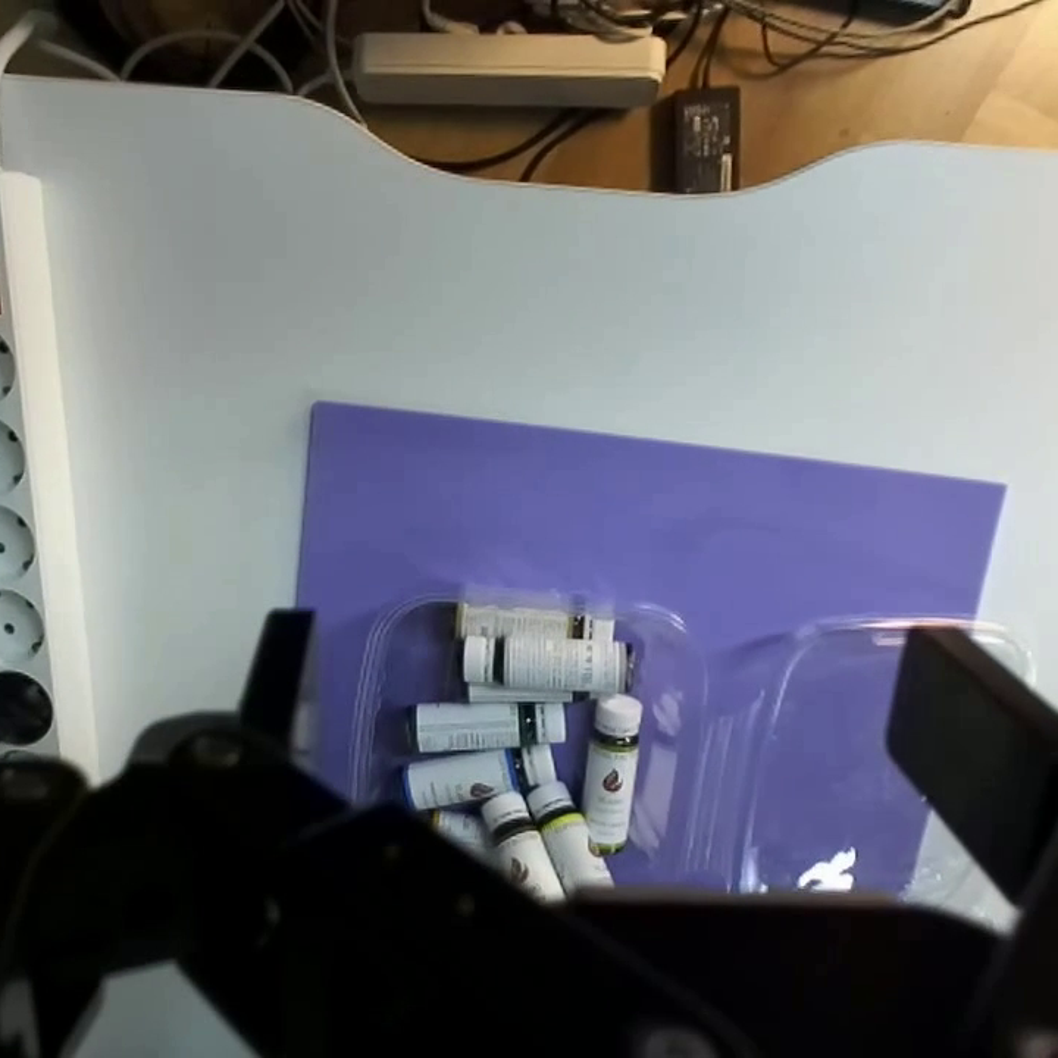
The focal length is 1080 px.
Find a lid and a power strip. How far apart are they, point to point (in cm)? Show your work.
Lid: at (616, 714), depth ≈ 52.1 cm
Power strip: at (413, 68), depth ≈ 110.2 cm
Gap in the image plane ≈ 57.3 cm
Depth gap = 110.2 - 52.1 = 58.1 cm
Distance = √(gap in the image plane² + depth gap²) = √(57.3² + 58.1²) = 81.6 cm
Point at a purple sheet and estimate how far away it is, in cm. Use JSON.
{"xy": [739, 538], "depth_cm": 51.6}
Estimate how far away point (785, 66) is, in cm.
115.0
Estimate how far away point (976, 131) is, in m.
1.15
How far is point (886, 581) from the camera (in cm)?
51.4
